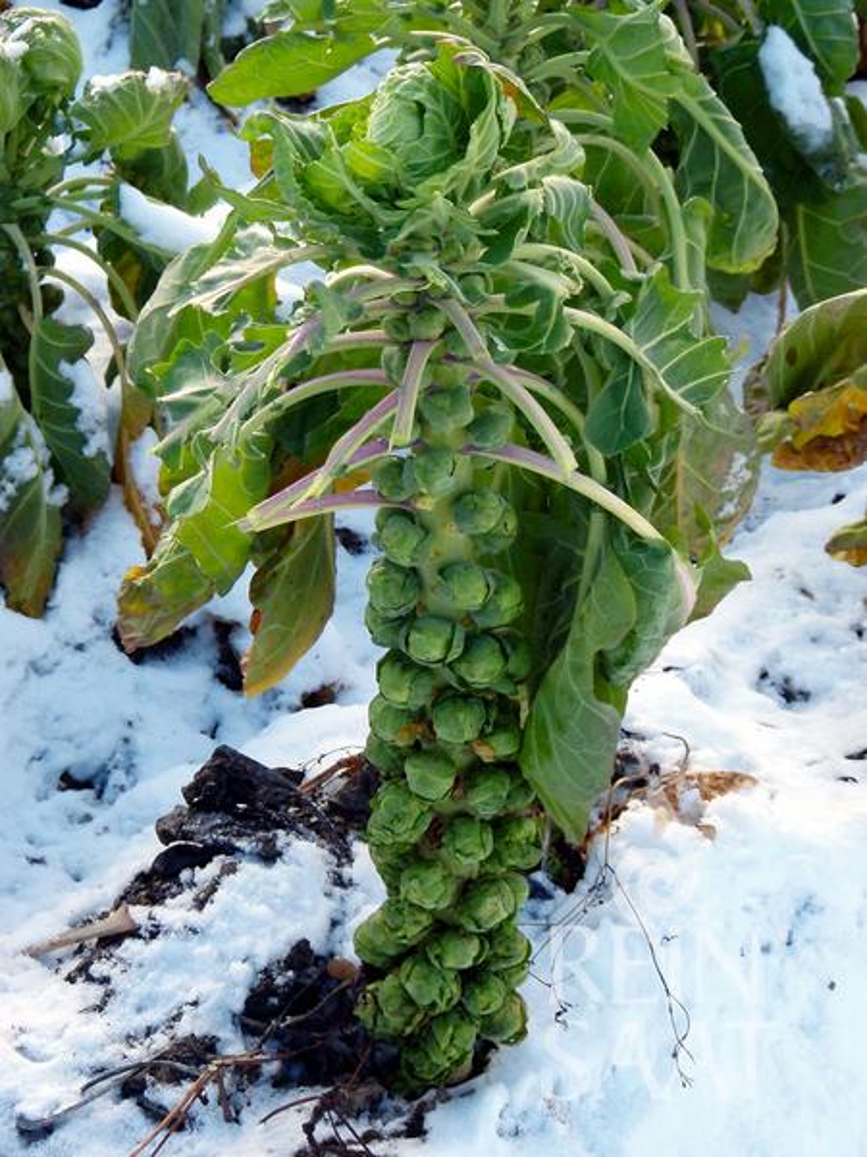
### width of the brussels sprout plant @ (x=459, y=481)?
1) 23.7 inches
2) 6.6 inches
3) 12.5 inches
3)

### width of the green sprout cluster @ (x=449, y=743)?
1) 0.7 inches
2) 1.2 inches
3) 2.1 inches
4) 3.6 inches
4)

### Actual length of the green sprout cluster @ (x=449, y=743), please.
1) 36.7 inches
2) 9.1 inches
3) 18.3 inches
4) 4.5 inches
3)

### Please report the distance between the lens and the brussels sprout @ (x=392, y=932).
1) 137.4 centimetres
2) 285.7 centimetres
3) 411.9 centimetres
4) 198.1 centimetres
1)

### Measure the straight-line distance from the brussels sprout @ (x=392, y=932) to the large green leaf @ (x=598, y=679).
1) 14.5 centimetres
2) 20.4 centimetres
2)

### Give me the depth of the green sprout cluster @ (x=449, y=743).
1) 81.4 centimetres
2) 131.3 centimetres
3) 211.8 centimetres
2)

